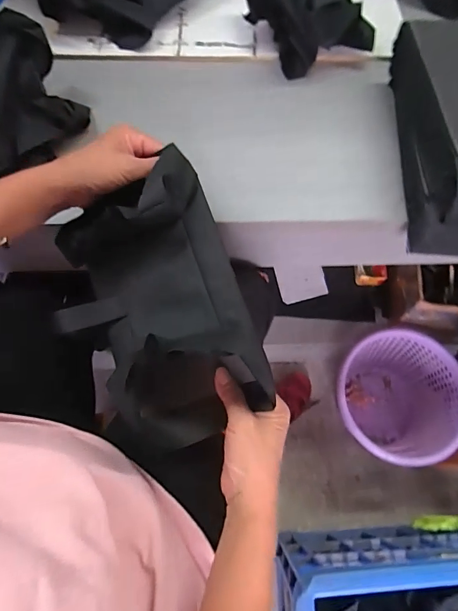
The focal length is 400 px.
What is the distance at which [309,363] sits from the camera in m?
1.151

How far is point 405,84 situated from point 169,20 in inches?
14.43

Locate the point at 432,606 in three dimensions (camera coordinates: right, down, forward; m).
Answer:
(0.380, 0.556, 0.758)

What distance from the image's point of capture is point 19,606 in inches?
7.53

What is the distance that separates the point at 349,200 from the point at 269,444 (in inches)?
11.93

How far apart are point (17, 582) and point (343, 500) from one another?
0.970m

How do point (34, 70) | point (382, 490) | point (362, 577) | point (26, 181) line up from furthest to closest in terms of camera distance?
point (382, 490) → point (362, 577) → point (34, 70) → point (26, 181)

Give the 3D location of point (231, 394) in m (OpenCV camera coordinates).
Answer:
(0.005, 0.086, 0.403)

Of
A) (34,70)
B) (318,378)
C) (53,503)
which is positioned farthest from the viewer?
(318,378)

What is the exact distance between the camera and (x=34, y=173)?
0.382 metres

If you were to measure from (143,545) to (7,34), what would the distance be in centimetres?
54.0

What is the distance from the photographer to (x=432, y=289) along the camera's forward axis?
90.5cm

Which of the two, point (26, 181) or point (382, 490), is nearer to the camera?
point (26, 181)

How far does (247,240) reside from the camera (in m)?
0.513

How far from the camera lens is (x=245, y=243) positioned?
522mm

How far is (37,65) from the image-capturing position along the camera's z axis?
1.562 ft

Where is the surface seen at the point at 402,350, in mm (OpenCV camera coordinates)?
(419, 105, 940)

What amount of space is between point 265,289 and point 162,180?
28.0 centimetres

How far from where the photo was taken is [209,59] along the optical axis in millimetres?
580

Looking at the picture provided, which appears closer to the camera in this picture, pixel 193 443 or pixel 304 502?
pixel 193 443

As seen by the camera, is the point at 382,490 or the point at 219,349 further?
the point at 382,490

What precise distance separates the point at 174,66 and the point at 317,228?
1.085 feet

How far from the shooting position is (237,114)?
536 mm
